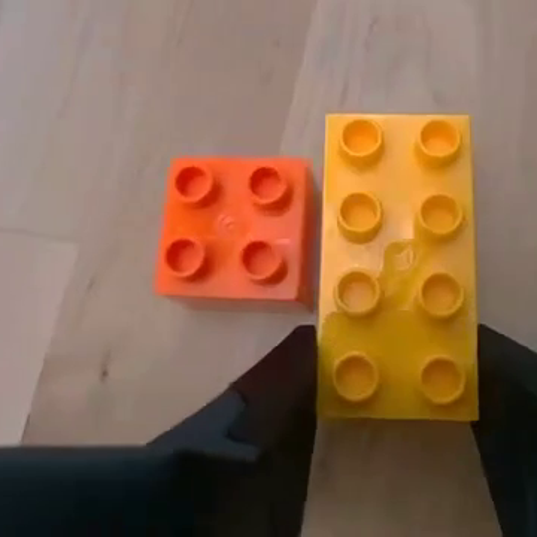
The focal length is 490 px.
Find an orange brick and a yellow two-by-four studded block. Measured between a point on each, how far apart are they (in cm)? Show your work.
Orange brick: at (236, 225), depth: about 10.0 cm
Yellow two-by-four studded block: at (399, 252), depth: about 9.6 cm
Difference across the image: about 3.4 cm
Depth difference = 10.0 - 9.6 = 0.4 cm
Straight-line distance = sqrt(difference across the image^2 + depth difference^2) = sqrt(3.4^2 + 0.4^2) = 3.4 cm
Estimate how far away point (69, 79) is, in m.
0.13
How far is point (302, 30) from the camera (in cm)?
13.0
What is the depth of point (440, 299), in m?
0.09
